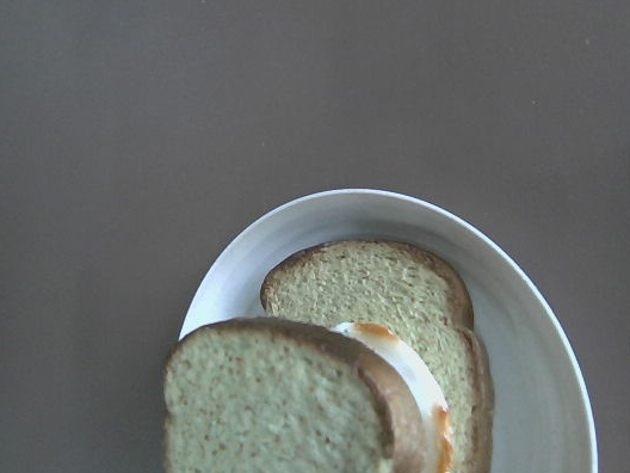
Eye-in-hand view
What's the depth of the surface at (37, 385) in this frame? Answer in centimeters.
39.9 cm
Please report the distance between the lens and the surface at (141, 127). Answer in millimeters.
359 mm
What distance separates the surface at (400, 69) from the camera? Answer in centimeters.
26.6 cm
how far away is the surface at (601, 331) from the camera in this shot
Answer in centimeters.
21.5 cm
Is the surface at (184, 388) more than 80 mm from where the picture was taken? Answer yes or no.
yes
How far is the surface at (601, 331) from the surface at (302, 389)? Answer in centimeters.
13.0 cm
